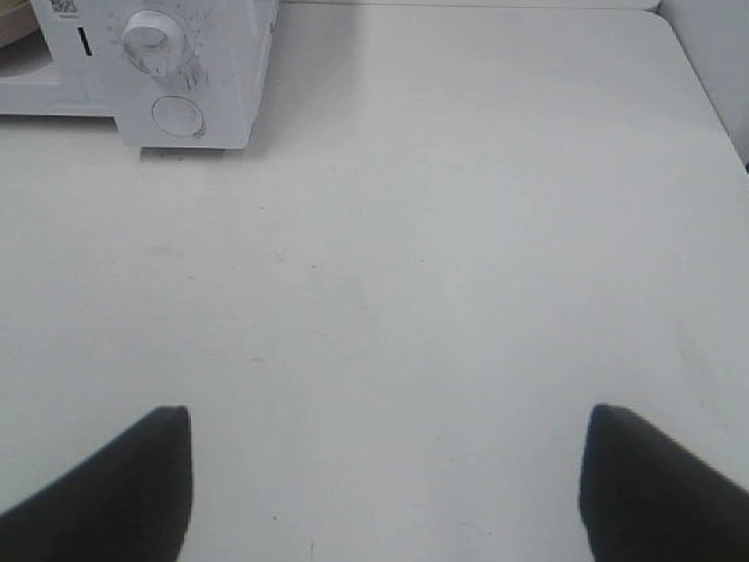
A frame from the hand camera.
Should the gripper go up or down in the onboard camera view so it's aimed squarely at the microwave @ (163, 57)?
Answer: up
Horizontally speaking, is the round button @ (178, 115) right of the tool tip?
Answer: no
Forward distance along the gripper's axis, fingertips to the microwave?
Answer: ~0.354 m
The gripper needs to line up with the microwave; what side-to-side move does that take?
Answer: left by 0.136 m
